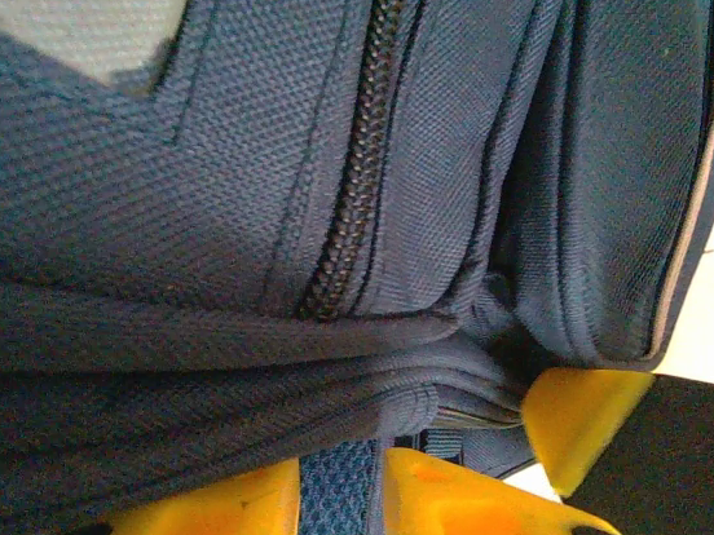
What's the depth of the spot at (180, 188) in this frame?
0.067 meters
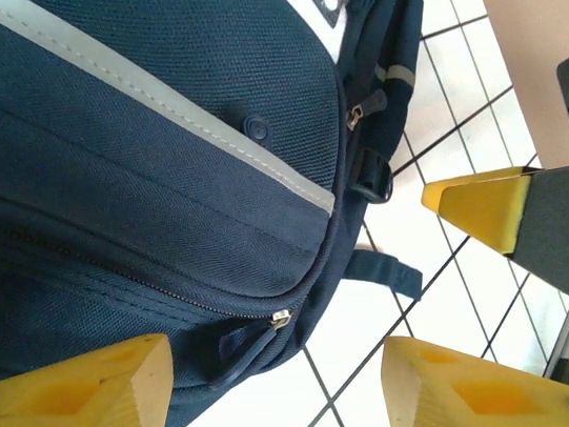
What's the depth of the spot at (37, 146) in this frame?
0.114 meters
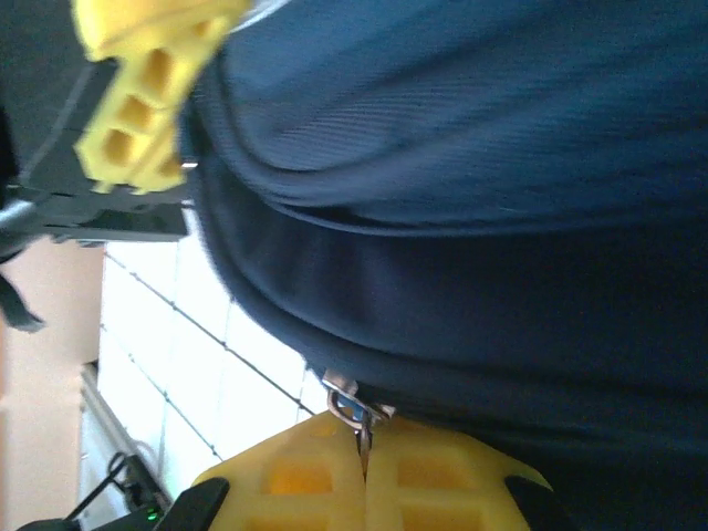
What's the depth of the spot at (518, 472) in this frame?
0.064 meters
